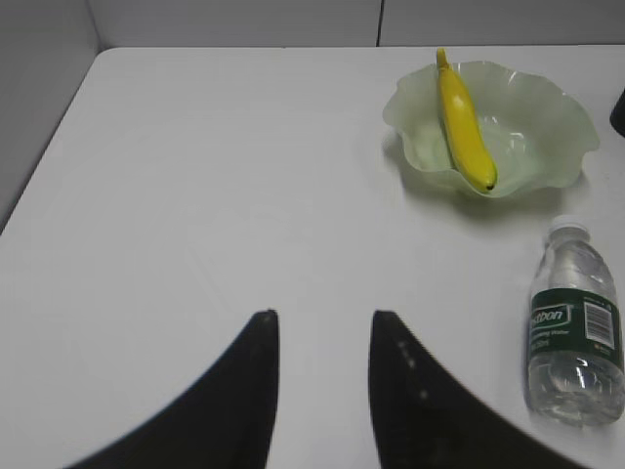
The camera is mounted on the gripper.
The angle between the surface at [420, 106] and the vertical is 30 degrees.
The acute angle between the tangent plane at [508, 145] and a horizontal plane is 2 degrees.
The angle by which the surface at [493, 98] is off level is 58 degrees.
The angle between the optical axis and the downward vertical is 40 degrees.
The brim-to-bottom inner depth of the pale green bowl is 5.1cm.
